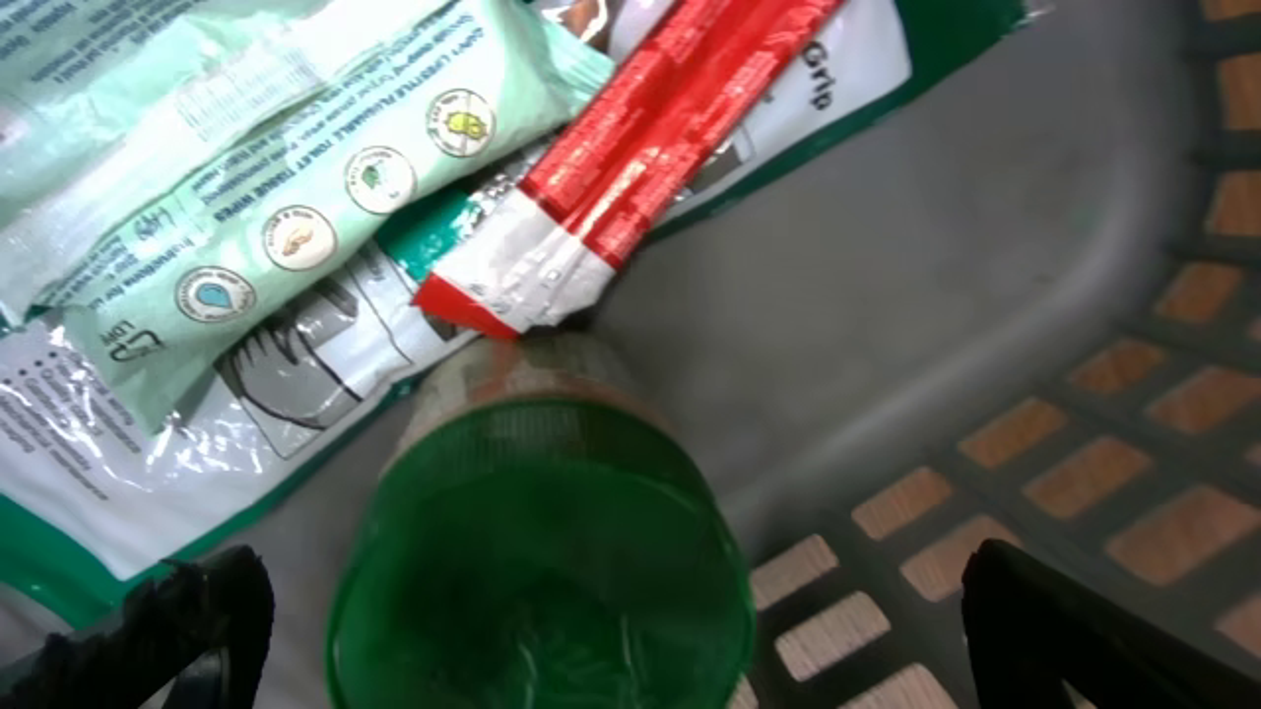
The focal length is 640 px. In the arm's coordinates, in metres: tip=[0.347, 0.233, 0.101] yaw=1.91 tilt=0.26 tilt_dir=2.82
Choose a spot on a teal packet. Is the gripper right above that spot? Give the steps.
Teal packet: pixel (487, 75)
Where the gripper would land: (625, 580)
Error right in the image ≈ -0.020 m
Error up in the image ≈ 0.079 m
Image right, in the arm's axes = (cos(yaw), sin(yaw)) = (cos(1.91), sin(1.91)) = (-0.333, 0.943)
Image up, in the arm's axes = (-sin(yaw), cos(yaw)) = (-0.943, -0.333)
Move = error right * image right + error up * image up = -0.020 * (-0.333, 0.943) + 0.079 * (-0.943, -0.333) = (-0.068, -0.045) m
Target = tip + move = (0.347, 0.233) + (-0.068, -0.045) = (0.279, 0.188) m
Distance to move = sqrt((-0.068)^2 + (-0.045)^2) = 0.082 m
Lined up (within 0.02 m)? 0.082 >= 0.02, so no
